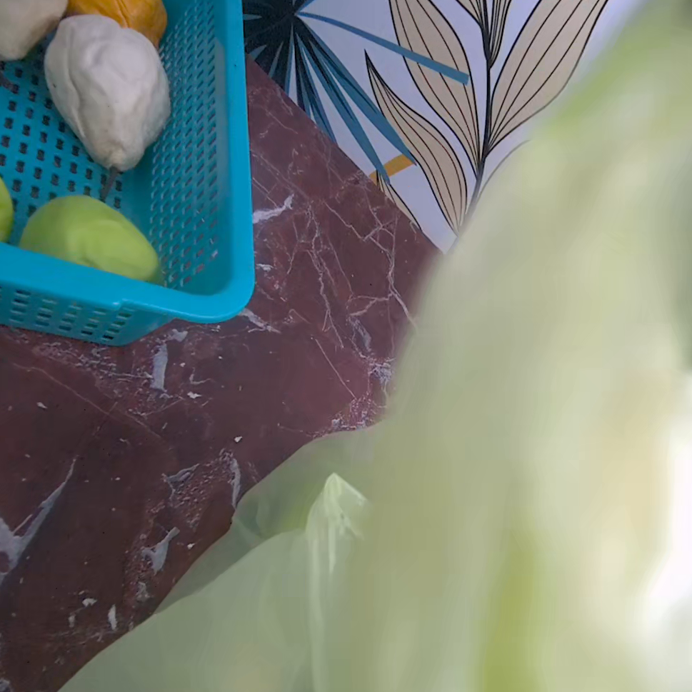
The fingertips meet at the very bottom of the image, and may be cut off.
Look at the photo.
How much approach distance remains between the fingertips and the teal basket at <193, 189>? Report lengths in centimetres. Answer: 27.7 centimetres
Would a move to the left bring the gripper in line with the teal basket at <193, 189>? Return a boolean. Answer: true
